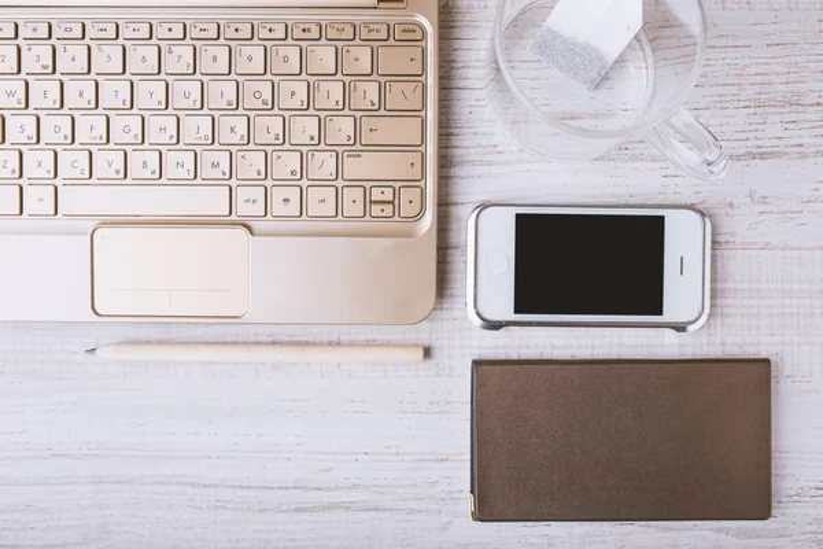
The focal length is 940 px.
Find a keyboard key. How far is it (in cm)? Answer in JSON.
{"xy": [146, 201], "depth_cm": 46.0}
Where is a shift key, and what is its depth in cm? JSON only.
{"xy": [382, 166], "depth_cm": 45.6}
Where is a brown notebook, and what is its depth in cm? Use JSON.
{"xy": [622, 439], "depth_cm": 47.7}
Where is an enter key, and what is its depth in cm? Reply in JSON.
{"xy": [391, 131], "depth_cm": 45.6}
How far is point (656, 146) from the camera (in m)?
0.475
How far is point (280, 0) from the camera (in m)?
0.456
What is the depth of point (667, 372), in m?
0.477
